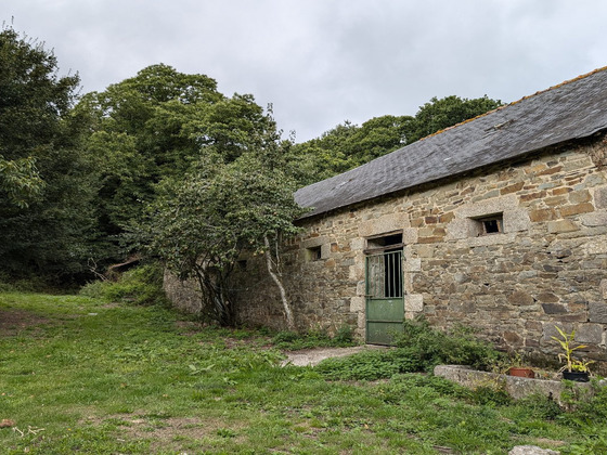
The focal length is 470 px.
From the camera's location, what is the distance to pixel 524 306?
603cm

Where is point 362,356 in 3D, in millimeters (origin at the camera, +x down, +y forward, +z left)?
(1882, 6815, -861)

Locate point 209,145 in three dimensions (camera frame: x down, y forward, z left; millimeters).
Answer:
(-4028, 23279, 4602)

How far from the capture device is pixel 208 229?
10170mm

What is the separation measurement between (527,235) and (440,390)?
2360mm

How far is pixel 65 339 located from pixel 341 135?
77.2 ft

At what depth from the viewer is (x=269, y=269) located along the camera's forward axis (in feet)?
34.7

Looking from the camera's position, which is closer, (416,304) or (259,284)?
(416,304)

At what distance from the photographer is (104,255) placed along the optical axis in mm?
23914

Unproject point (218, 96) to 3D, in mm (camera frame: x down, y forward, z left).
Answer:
(-7582, 27445, 4925)

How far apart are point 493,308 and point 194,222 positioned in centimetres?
620

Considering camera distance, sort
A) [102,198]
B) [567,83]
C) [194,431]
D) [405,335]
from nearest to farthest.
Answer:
1. [194,431]
2. [405,335]
3. [567,83]
4. [102,198]

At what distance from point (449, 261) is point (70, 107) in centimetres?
1029

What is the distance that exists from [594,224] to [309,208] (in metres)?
6.08

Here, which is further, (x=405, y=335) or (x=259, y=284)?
(x=259, y=284)

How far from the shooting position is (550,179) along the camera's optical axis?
593cm

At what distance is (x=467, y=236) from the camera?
6950 millimetres

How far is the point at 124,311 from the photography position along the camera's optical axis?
49.8ft

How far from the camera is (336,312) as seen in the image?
9.49m

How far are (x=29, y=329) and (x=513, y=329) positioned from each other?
9.77 metres

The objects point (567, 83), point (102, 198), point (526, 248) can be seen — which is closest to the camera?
point (526, 248)

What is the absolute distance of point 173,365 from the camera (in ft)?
22.9
